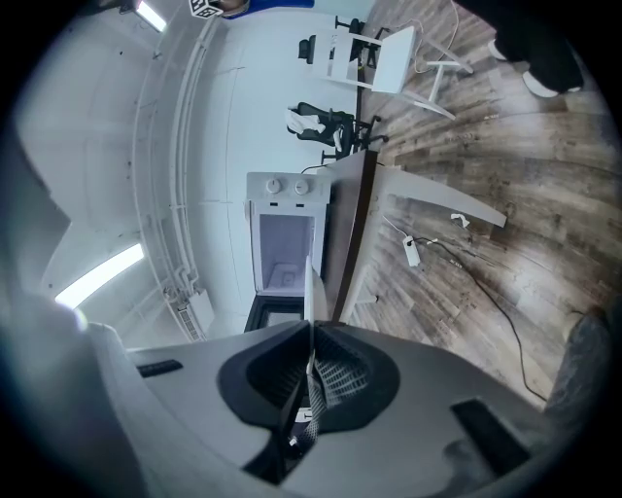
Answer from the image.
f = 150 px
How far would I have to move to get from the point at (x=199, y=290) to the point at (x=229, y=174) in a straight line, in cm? Roughly 233.5 centimeters
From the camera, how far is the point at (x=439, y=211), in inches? Roughly 28.5 inches
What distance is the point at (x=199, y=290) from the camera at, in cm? Roughly 252.5 centimeters
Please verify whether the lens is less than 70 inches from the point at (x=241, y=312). No
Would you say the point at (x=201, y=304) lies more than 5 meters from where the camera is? No
